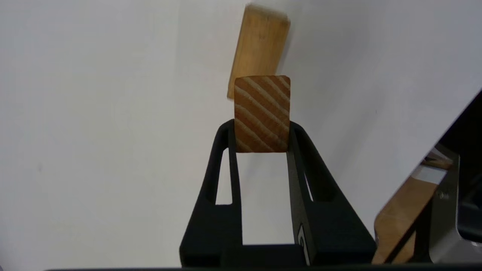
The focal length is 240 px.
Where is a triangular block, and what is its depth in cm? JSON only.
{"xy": [262, 113], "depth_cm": 10.9}
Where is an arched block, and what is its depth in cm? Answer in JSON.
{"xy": [260, 49], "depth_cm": 15.6}
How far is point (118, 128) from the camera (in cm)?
26.3
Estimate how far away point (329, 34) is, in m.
0.19
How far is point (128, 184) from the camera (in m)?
0.31
